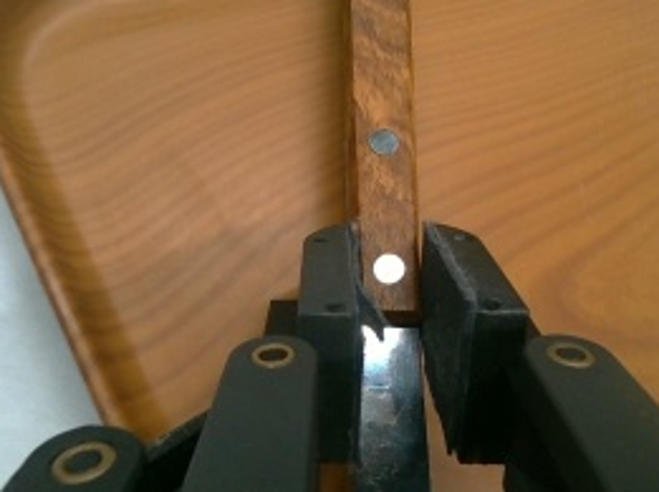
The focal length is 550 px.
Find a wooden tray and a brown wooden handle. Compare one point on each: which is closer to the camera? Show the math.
Wooden tray: pixel (640, 92), depth ~ 16.8 cm
Brown wooden handle: pixel (379, 142), depth ~ 10.3 cm
Depths: 10.3 < 16.8
Closer: brown wooden handle
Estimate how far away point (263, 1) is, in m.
0.135
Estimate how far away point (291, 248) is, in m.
0.119
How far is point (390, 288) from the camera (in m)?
0.097
